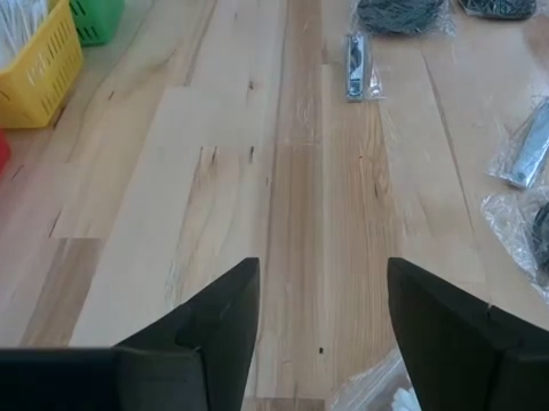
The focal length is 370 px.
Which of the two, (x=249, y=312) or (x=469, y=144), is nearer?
(x=249, y=312)

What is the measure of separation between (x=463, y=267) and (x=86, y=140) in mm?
274

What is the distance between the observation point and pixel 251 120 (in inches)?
11.16

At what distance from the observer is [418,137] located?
257mm

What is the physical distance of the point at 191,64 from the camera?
33.5 centimetres

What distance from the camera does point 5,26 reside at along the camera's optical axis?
277 millimetres

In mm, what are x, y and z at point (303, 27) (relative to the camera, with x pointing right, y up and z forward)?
(29, 172, 357)

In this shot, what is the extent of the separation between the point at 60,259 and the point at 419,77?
0.29 metres

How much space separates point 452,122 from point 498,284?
127 millimetres

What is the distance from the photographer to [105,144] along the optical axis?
0.923 feet

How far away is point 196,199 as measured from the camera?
243mm

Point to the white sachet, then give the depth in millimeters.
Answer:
(386, 387), 167 millimeters

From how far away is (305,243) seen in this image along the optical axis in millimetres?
216

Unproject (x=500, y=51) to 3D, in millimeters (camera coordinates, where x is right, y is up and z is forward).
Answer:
(196, 133, 308)

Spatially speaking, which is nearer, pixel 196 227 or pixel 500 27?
pixel 196 227

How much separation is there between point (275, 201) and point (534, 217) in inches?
6.18

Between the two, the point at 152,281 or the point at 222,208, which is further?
the point at 222,208

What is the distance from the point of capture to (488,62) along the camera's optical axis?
0.30 metres
